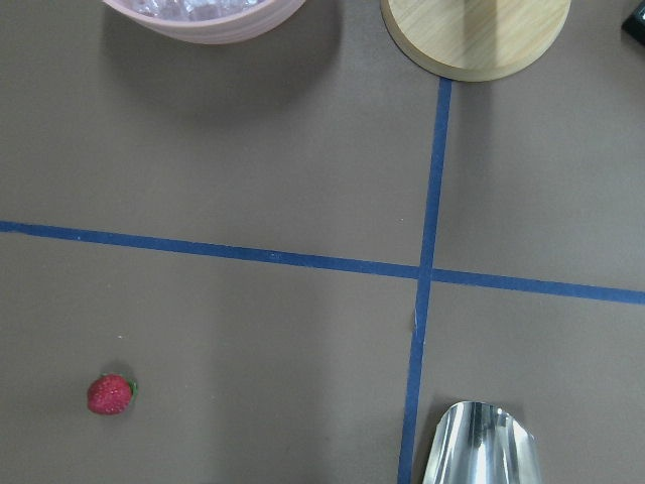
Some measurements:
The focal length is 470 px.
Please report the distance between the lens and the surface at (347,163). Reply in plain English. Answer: I'd say 37.7 centimetres.
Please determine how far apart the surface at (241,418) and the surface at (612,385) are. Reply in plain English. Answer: That's roughly 28.8 centimetres.
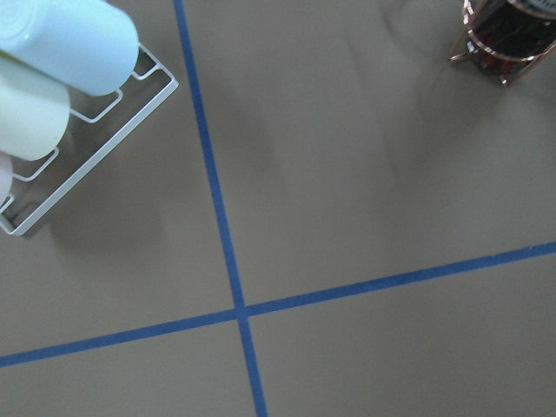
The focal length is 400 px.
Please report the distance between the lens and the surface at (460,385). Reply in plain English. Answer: I'd say 35.0 centimetres.
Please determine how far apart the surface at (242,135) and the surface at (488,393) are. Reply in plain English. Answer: That's roughly 32.1 centimetres.
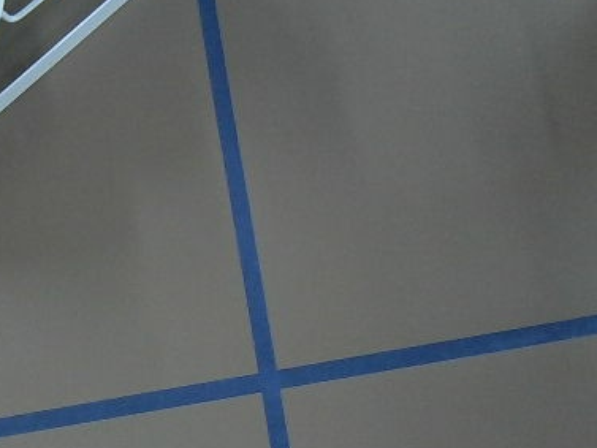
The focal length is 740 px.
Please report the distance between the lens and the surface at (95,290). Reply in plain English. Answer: I'd say 38.6 centimetres.
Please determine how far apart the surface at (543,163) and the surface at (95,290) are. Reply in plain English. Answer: That's roughly 24.8 centimetres.
